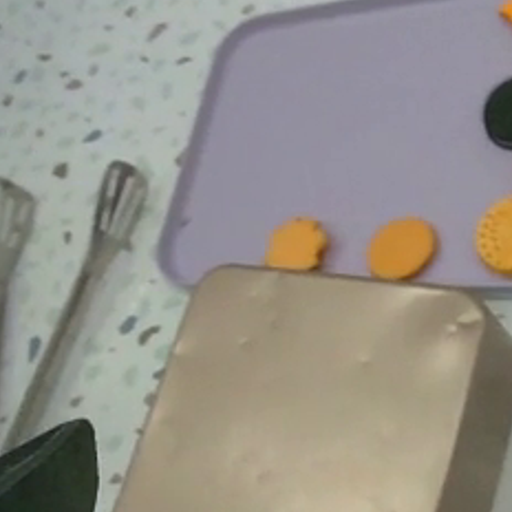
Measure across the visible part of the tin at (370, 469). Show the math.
Real size ≈ 19.0 cm
Edge pixels: (152, 409), (492, 503)
Size in the image = √((492 - 152)² + (503 - 409)²) = 353 px
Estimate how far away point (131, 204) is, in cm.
63.5
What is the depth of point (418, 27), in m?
0.580
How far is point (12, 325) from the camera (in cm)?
66.5
